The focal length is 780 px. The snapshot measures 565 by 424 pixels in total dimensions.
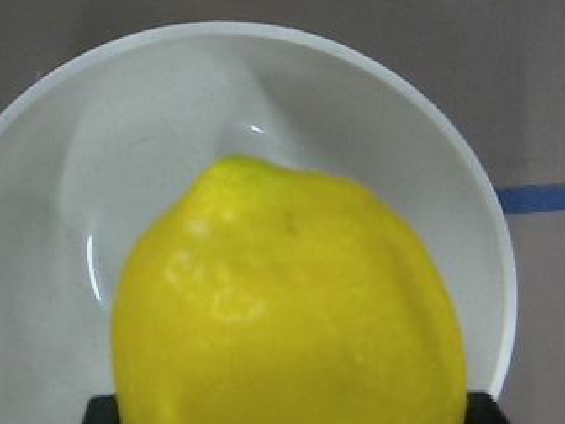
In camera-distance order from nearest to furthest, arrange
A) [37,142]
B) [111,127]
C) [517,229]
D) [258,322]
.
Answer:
1. [258,322]
2. [37,142]
3. [111,127]
4. [517,229]

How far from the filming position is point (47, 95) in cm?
18.3

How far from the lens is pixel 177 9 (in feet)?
0.809

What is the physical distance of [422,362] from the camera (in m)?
0.140

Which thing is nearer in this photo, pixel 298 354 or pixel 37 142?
pixel 298 354

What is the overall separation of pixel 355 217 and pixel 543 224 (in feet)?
0.519

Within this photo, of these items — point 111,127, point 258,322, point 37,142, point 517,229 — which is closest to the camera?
point 258,322

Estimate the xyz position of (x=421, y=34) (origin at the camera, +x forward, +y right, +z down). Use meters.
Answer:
(0.257, 0.045, -0.058)

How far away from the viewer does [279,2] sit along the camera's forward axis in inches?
9.81

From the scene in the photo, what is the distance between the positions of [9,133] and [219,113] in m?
0.078

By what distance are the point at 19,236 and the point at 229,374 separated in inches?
4.80

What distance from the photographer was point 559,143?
27.2cm

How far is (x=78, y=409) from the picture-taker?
0.242 m

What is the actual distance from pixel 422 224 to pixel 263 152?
0.185 ft

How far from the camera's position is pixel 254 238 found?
0.441 ft

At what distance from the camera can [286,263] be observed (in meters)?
0.134

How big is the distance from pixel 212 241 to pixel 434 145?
0.287 feet

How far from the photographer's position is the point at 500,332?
0.689 feet

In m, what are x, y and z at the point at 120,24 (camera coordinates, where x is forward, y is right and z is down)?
(0.246, -0.052, -0.060)

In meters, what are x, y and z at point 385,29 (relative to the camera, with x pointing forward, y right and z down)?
(0.255, 0.034, -0.060)

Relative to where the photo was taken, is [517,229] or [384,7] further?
[517,229]

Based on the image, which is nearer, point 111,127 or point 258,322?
point 258,322

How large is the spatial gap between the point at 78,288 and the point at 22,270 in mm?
25
